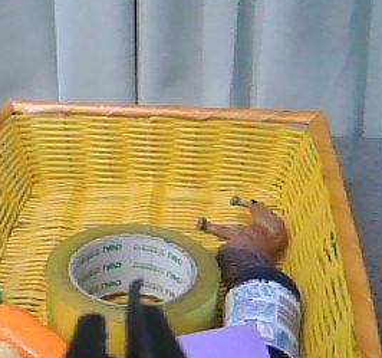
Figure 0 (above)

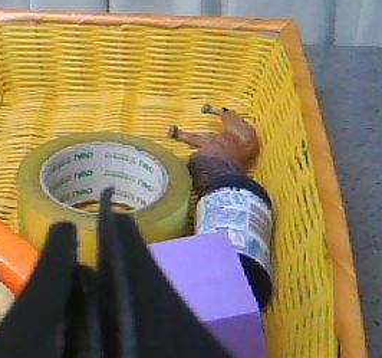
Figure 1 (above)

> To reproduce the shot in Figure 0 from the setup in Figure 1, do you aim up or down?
up
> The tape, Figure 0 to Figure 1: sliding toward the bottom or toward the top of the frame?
toward the top
